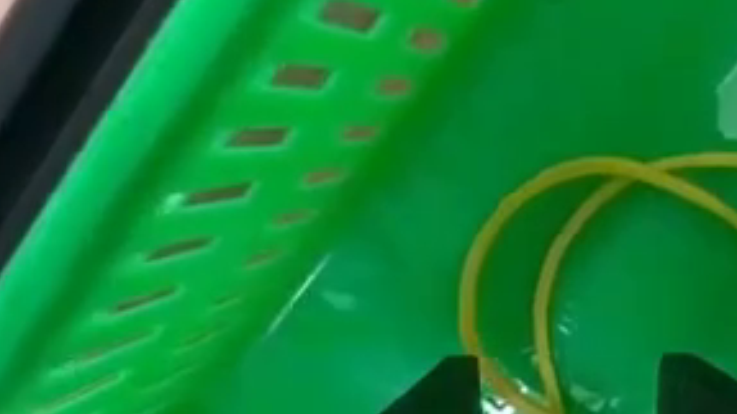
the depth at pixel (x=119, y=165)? 6.7 cm
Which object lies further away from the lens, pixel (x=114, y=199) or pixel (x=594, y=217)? pixel (x=594, y=217)
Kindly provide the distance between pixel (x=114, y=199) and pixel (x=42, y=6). 4.8 cm
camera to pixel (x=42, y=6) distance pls 10.6 cm
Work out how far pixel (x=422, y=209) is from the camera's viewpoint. 11.7 cm
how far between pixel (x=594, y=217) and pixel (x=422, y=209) 2.4 cm
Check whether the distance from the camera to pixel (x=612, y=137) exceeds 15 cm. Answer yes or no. no
